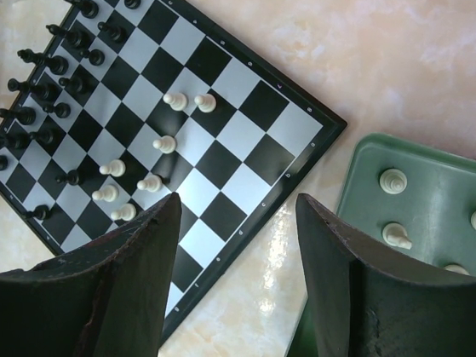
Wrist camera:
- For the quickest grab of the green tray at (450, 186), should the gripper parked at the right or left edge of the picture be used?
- right
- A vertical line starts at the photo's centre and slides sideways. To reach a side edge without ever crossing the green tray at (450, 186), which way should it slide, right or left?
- left
